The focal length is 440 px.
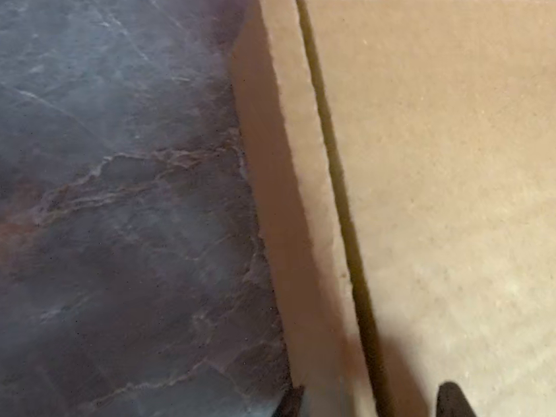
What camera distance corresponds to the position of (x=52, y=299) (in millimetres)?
133

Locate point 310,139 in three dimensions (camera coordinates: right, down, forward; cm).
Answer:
(0.8, -1.5, 10.1)

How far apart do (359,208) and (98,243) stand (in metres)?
0.075

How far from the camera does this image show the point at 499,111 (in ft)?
0.384

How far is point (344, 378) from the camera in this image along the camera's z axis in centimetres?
9.8

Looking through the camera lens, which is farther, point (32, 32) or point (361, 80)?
point (32, 32)

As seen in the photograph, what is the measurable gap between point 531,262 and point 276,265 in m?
0.073

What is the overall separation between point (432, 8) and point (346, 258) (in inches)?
2.73

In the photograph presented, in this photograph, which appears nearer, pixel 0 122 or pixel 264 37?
pixel 264 37

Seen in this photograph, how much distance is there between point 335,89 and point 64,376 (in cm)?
9.7

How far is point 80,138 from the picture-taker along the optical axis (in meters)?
0.138

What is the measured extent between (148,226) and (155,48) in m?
0.051

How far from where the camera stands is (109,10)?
5.61 inches

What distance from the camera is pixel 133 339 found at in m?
0.137

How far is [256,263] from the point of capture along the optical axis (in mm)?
148

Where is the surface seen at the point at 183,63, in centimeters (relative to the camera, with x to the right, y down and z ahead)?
(-2.9, -4.4, 14.7)

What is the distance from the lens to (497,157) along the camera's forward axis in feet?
0.377

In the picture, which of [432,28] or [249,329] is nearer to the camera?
[432,28]

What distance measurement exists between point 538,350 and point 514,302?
0.014 m

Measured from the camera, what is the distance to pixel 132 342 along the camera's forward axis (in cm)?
13.7

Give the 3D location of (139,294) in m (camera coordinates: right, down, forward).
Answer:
(-0.036, 0.021, 0.138)
